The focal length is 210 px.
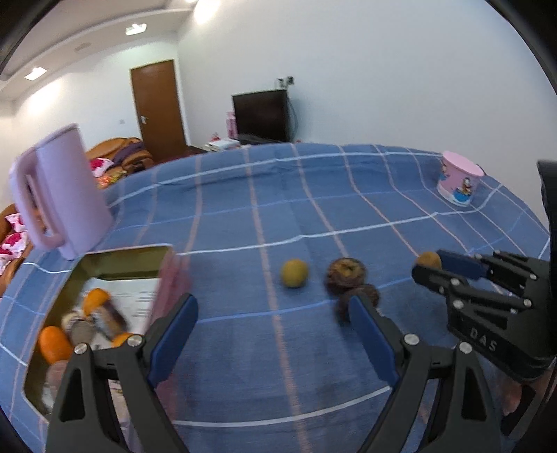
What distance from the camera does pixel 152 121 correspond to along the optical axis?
312.1 cm

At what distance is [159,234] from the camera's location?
28.1 cm

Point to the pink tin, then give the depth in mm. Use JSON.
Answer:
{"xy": [167, 279], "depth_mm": 160}

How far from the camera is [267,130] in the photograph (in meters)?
1.62

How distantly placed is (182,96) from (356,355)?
459.4 cm

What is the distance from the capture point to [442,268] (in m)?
0.15

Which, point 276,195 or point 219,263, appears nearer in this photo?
point 219,263

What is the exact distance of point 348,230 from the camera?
0.26 metres

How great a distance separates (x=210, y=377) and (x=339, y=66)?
4.965 feet

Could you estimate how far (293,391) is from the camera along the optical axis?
120 millimetres

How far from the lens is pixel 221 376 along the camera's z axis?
0.433ft

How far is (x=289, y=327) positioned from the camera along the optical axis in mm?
164

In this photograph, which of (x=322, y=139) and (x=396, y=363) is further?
(x=322, y=139)

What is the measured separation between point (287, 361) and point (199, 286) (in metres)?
0.12

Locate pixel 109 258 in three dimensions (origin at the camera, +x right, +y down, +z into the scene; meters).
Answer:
(-0.189, 0.024, 0.193)

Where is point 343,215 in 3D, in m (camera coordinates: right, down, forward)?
(0.100, -0.032, 0.288)

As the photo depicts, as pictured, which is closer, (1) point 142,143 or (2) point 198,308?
(2) point 198,308

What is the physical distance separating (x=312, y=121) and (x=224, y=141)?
104.4 centimetres
